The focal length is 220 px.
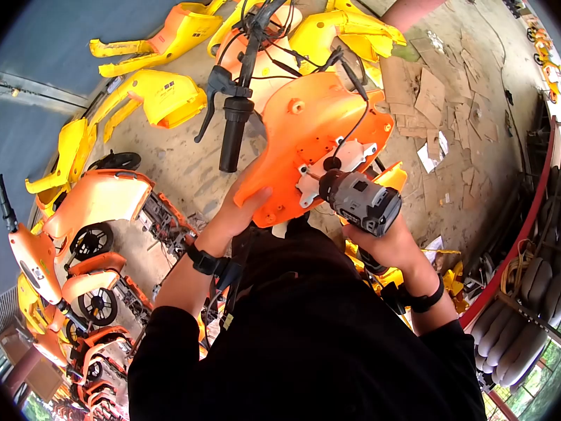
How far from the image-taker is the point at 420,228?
145.2 cm

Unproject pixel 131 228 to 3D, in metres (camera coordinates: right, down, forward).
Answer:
(-1.070, 0.131, 1.277)

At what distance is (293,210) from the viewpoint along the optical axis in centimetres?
34.2

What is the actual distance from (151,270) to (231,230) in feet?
4.423

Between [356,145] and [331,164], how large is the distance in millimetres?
57

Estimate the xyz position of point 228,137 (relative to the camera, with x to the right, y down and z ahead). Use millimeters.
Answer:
(-93, -130, 365)

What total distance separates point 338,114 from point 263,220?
0.739ft

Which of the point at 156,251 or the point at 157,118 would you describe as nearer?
the point at 157,118

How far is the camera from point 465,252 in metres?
1.571

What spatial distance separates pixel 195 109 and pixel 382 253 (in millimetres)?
1319

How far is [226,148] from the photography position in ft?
1.227

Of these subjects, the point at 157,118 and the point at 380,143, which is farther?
the point at 157,118

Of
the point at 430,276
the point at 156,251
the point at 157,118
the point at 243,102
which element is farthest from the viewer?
the point at 156,251

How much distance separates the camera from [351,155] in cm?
32.5

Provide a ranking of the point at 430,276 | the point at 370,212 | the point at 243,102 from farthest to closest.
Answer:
the point at 243,102, the point at 430,276, the point at 370,212

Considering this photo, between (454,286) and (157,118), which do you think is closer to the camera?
(157,118)

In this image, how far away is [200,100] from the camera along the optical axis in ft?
3.799

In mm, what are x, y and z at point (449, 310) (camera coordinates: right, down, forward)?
(292, 173, 255)

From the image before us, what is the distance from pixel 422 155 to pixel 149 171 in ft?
6.515

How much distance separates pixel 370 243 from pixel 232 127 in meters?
0.293

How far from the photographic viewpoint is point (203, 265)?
1.106 ft

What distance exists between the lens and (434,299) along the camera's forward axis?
0.261 metres

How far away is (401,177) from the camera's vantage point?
2.202 feet
